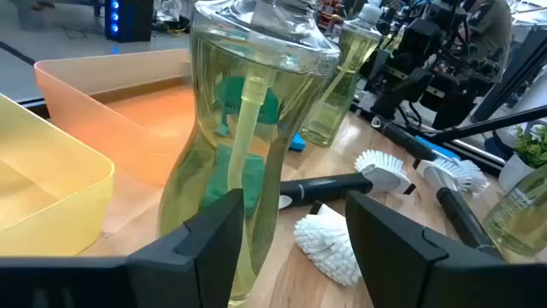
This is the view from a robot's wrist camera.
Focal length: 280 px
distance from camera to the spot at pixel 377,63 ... 19.5 inches
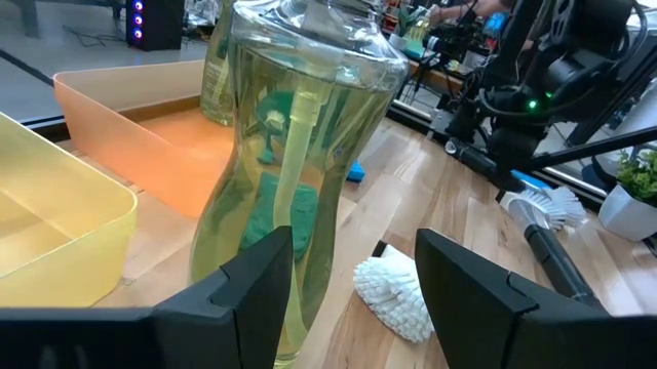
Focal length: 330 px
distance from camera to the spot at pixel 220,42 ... 16.1 inches
